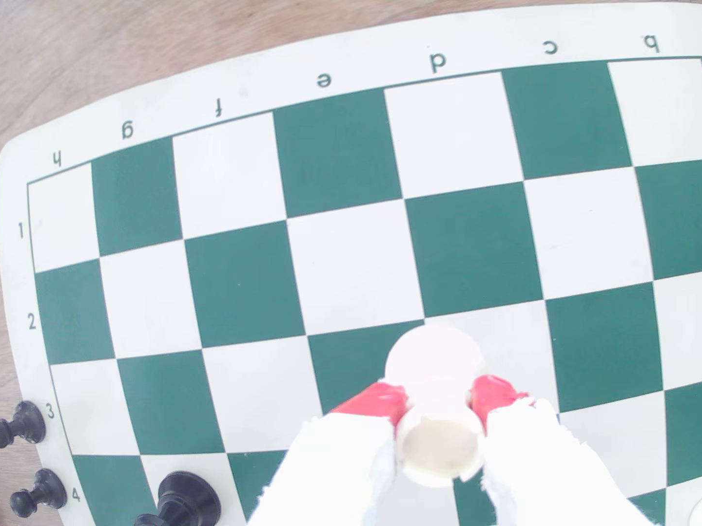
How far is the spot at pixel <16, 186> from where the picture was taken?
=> Its depth is about 20.8 centimetres.
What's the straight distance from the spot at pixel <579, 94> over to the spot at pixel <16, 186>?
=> Roughly 21.8 centimetres in a straight line.
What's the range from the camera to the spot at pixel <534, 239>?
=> Approximately 17.8 centimetres.
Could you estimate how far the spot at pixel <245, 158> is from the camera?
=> Around 19.2 centimetres.
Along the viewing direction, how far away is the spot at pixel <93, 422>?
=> It's roughly 20.3 centimetres from the lens.
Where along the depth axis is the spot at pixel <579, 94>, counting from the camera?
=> Looks like 17.5 centimetres.
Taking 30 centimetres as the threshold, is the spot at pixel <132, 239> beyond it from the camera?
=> no
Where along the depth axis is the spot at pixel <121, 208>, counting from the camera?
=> It's about 19.9 centimetres away.
